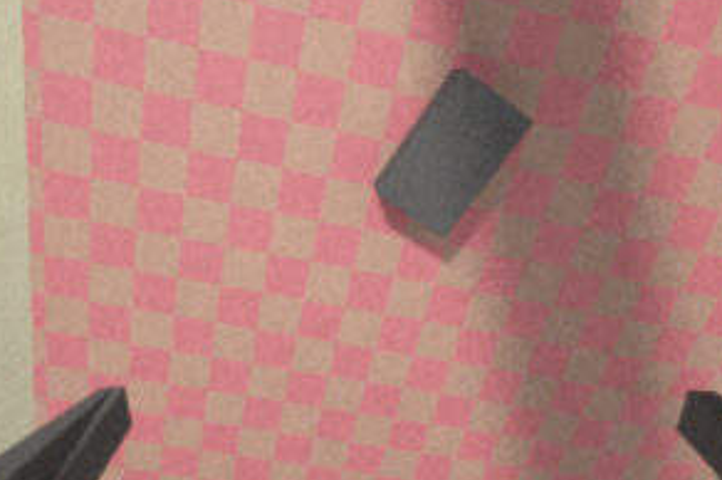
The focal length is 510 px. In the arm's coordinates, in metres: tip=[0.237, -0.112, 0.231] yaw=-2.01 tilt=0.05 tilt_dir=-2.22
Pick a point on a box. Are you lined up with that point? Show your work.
Box: at (451, 152)
Spot straight below the gripper: (354, 193)
Error right in the image ≈ 0.044 m
Error up in the image ≈ 0.025 m
Image right, in the arm's axes = (cos(yaw), sin(yaw)) = (cos(-2.01), sin(-2.01)) = (-0.425, -0.905)
Image up, in the arm's axes = (-sin(yaw), cos(yaw)) = (0.905, -0.425)
Move = error right · image right + error up · image up = 0.044 · (-0.425, -0.905) + 0.025 · (0.905, -0.425) = (0.004, -0.050) m
Goal = tip + move = (0.237, -0.112) + (0.004, -0.050) = (0.241, -0.162) m
Length of the move = √(0.004² + (-0.050)²) = 0.050 m
Lined up (within 0.02 m)? 0.050 ≥ 0.02, so no
